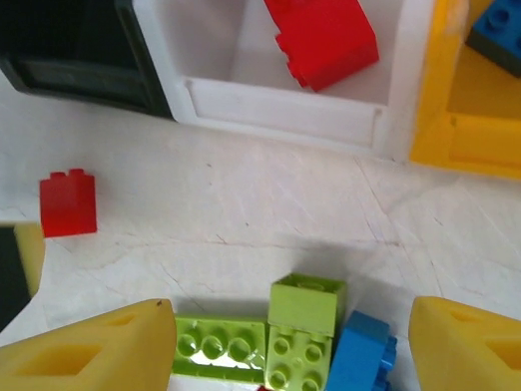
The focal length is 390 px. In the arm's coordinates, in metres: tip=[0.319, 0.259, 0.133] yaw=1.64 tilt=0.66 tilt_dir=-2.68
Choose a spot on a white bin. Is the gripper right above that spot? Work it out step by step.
White bin: at (284, 100)
Spot straight below the gripper: (354, 269)
Offset right in the image ≈ -0.022 m
Offset up in the image ≈ 0.079 m
Image right, in the arm's axes = (cos(yaw), sin(yaw)) = (cos(1.64), sin(1.64)) = (-0.069, 0.998)
Image up, in the arm's axes = (-sin(yaw), cos(yaw)) = (-0.998, -0.069)
Move = offset right · image right + offset up · image up = -0.022 · (-0.069, 0.998) + 0.079 · (-0.998, -0.069) = (-0.077, -0.027) m
Target = tip + move = (0.319, 0.259) + (-0.077, -0.027) = (0.242, 0.232) m
Distance to move = √((-0.077)² + (-0.027)²) = 0.082 m
Lined up (within 0.02 m)? 0.082 ≥ 0.02, so no
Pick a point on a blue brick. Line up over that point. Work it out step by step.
Blue brick: at (361, 362)
Spot straight below the gripper: (354, 269)
Offset right in the image ≈ 0.006 m
Offset up in the image ≈ -0.037 m
Image right, in the arm's axes = (cos(yaw), sin(yaw)) = (cos(1.64), sin(1.64)) = (-0.069, 0.998)
Image up, in the arm's axes = (-sin(yaw), cos(yaw)) = (-0.998, -0.069)
Move = offset right · image right + offset up · image up = 0.006 · (-0.069, 0.998) + (-0.037) · (-0.998, -0.069) = (0.037, 0.009) m
Target = tip + move = (0.319, 0.259) + (0.037, 0.009) = (0.356, 0.268) m
Distance to move = √(0.037² + 0.009²) = 0.038 m
Already lined up (within 0.02 m)? 0.038 ≥ 0.02, so no
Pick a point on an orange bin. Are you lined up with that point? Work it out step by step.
Orange bin: at (509, 144)
Spot straight below the gripper: (354, 269)
Offset right in the image ≈ 0.067 m
Offset up in the image ≈ 0.053 m
Image right, in the arm's axes = (cos(yaw), sin(yaw)) = (cos(1.64), sin(1.64)) = (-0.069, 0.998)
Image up, in the arm's axes = (-sin(yaw), cos(yaw)) = (-0.998, -0.069)
Move = offset right · image right + offset up · image up = 0.067 · (-0.069, 0.998) + 0.053 · (-0.998, -0.069) = (-0.058, 0.063) m
Target = tip + move = (0.319, 0.259) + (-0.058, 0.063) = (0.261, 0.322) m
Distance to move = √((-0.058)² + 0.063²) = 0.086 m
Lined up (within 0.02 m)? 0.086 ≥ 0.02, so no
